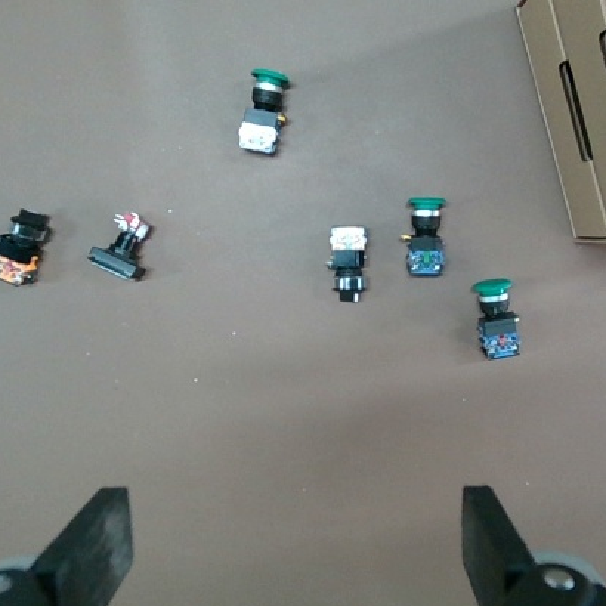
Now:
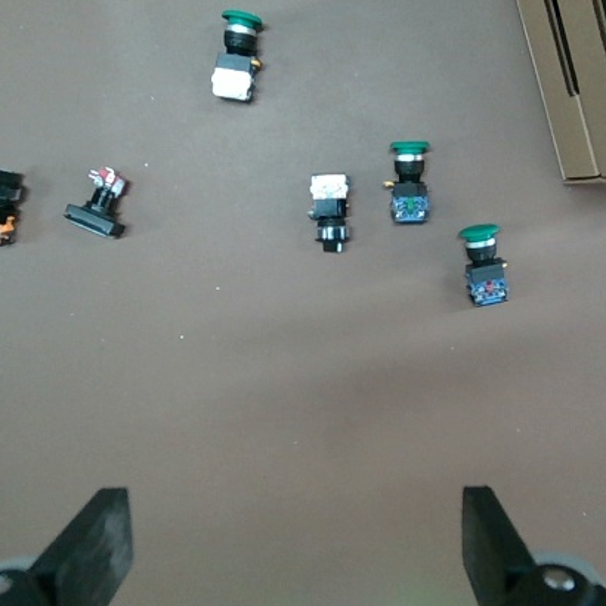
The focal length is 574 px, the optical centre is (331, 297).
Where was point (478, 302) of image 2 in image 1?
[490, 355]
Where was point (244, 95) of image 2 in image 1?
[269, 148]
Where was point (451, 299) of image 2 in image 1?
[463, 351]
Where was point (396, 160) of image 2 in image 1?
[414, 215]
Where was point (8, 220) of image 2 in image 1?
[32, 260]
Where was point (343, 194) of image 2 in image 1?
[361, 246]
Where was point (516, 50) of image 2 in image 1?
[531, 115]
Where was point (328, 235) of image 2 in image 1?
[345, 285]
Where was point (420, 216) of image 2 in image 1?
[436, 269]
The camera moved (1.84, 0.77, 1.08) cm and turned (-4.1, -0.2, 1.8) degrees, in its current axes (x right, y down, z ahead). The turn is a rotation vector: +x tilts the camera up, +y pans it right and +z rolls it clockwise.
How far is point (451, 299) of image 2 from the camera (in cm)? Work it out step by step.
In image 1: (463, 351)
Lens distortion: small
Corrected for the turn = (463, 351) rotated by (4.1, 0.2, -1.8) degrees = (466, 306)
Shift in x = 466 - 451 = 15 px
Pixels from centre = 466 - 331 = 135 px
Depth = (focal length × move right - pixels from centre × move ahead) / shift = (574 × 1.84 - 135 × 1.08) / 15 = (1056.16 - 145.8) / 15 = 910.36 / 15 = 60.7 cm
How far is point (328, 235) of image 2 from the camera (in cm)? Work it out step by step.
In image 1: (345, 285)
Lens distortion: small
Corrected for the turn = (345, 285) rotated by (4.1, 0.2, -1.8) degrees = (346, 243)
Shift in x = 346 - 328 = 18 px
Pixels from centre = 346 - 331 = 15 px
Depth = (focal length × move right - pixels from centre × move ahead) / shift = (574 × 1.84 - 15 × 1.08) / 18 = (1056.16 - 16.2) / 18 = 1039.96 / 18 = 57.8 cm
